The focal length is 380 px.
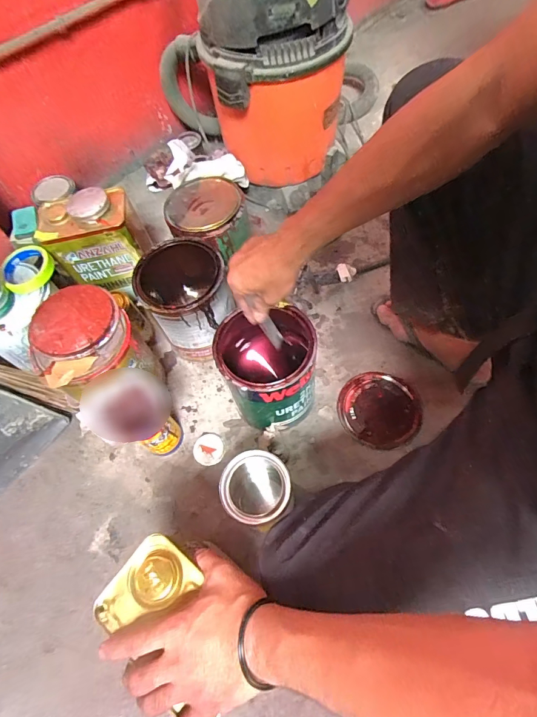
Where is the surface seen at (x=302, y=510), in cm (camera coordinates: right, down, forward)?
(3.9, 17.8, 44.6)

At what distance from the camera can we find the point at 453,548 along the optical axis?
342mm

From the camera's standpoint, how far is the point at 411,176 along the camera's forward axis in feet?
1.193

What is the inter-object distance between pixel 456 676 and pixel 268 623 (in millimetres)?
173

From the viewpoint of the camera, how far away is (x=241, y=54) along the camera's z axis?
2.266 ft

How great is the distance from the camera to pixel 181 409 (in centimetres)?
76.1

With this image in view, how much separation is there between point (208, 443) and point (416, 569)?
452mm

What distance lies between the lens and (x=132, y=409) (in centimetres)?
61.9

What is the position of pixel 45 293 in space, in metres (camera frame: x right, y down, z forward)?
(-0.384, -0.111, 0.654)

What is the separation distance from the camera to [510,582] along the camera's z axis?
316 millimetres

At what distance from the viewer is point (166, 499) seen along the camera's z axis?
2.245ft

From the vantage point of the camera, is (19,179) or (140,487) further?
(19,179)

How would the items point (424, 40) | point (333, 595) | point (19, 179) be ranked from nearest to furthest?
point (333, 595) < point (19, 179) < point (424, 40)

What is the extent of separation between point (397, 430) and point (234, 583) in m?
0.440

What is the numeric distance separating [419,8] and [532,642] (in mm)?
1762

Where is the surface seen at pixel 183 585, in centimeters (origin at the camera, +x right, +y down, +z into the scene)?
(-9.1, 24.2, 40.6)

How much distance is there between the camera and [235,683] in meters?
0.335

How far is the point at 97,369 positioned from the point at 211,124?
0.849m

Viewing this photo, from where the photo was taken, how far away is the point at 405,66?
128.0 cm

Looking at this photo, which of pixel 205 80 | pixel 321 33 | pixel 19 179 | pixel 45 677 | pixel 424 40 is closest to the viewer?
pixel 45 677

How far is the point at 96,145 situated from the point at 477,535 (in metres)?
1.139

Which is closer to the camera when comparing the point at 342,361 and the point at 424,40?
the point at 342,361

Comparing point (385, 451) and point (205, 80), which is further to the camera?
point (205, 80)
